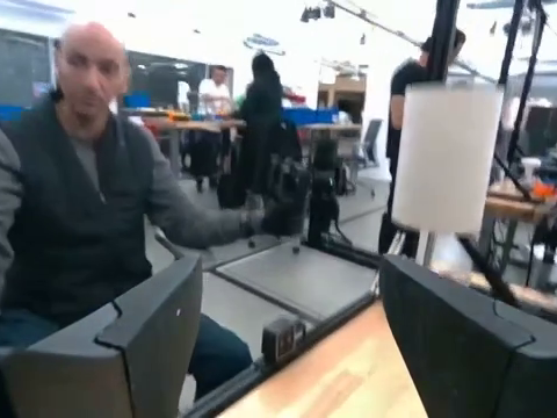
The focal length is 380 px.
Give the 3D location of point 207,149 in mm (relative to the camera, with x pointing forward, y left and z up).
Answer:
(4188, 803, 668)

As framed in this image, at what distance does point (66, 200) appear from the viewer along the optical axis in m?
0.751

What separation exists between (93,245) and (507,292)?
0.848m

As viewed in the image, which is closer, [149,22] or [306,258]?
[306,258]

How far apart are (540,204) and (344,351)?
1.691m

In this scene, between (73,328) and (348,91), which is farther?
(348,91)

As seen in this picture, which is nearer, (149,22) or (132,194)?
(132,194)

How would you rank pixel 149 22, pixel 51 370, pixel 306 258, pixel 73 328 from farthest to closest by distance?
pixel 149 22, pixel 306 258, pixel 73 328, pixel 51 370

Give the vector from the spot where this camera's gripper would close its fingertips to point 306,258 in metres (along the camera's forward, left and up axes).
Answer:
(3.052, -0.226, -0.392)

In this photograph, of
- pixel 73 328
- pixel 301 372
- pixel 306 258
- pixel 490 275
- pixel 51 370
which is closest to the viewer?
pixel 51 370

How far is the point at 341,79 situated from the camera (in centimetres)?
534.6

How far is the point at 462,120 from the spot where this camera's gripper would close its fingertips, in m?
0.604

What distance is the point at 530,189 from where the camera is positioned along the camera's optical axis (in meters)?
1.996

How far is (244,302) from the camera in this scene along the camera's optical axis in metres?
2.384

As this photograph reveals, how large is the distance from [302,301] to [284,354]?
1.921 meters

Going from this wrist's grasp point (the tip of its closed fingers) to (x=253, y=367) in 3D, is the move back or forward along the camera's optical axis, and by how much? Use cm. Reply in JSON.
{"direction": "forward", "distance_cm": 42.3}

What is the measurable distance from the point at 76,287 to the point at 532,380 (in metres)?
0.898

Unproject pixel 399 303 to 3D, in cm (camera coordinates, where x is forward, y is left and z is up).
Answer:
(9.6, -3.0, -2.4)

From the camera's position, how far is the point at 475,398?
0.229ft

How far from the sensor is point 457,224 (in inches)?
25.92

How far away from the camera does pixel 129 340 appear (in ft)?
0.194

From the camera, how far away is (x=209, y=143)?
13.676 feet

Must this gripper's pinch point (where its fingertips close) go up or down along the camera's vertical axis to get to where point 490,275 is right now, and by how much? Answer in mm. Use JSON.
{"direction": "down", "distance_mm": 113}

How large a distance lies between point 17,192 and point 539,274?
3141 mm

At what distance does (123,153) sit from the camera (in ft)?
2.701

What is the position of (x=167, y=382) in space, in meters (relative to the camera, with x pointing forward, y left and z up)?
(0.077, 0.023, -0.036)

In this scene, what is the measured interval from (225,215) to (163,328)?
32.21 inches
